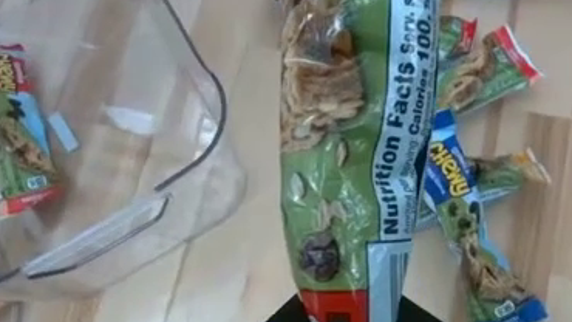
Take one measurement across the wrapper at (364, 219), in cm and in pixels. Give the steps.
Physical size: about 2.1 cm
Endpoints: (284, 218), (415, 221)
Size in the image = sqrt((415 - 284)^2 + (221 - 218)^2) = 131 px
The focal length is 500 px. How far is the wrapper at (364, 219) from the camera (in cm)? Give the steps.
Depth = focal length * physical size / size in the image = 500 * 2.1 / 131 = 8.0 cm
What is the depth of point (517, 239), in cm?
30.0
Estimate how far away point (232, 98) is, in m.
0.342
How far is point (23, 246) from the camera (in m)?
0.328
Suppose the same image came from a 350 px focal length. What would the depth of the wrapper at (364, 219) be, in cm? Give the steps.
Depth = focal length * physical size / size in the image = 350 * 2.1 / 131 = 5.6 cm
